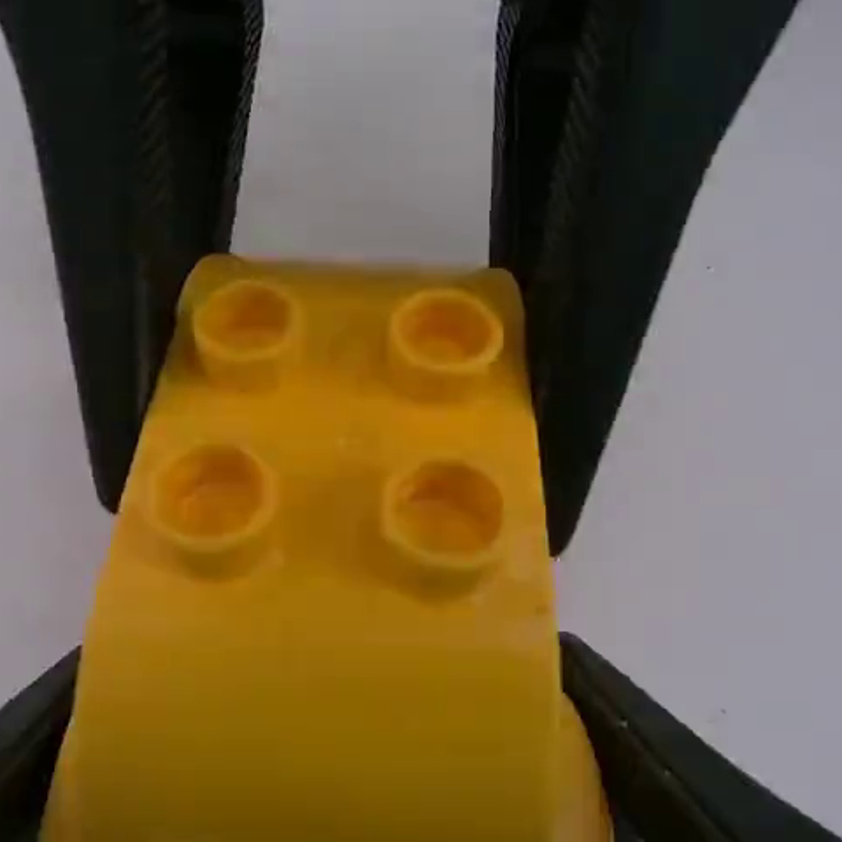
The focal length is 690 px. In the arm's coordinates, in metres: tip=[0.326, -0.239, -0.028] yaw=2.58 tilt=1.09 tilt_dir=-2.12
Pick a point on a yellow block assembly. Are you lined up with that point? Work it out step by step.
Yellow block assembly: at (320, 662)
Going straight down, the gripper lands at: (325, 676)
Gap right in the picture ≈ 0.001 m
Gap up in the picture ≈ -0.013 m (measured parallel to the ground, though from here the point appears above the landing spot)
Picture right, in the arm's axes = (cos(yaw), sin(yaw)) = (cos(2.58), sin(2.58)) = (-0.846, 0.533)
Picture up, in the arm's axes = (-sin(yaw), cos(yaw)) = (-0.533, -0.846)
Move = gap right × picture right + gap up × picture up = 0.001 × (-0.846, 0.533) + (-0.013) × (-0.533, -0.846) = (0.006, 0.012) m
New position = tip + move = (0.326, -0.239) + (0.006, 0.012) = (0.332, -0.227) m
Length of the move = √(0.006² + 0.012²) = 0.013 m
Lined up (within 0.02 m)? 0.013 < 0.02, so yes
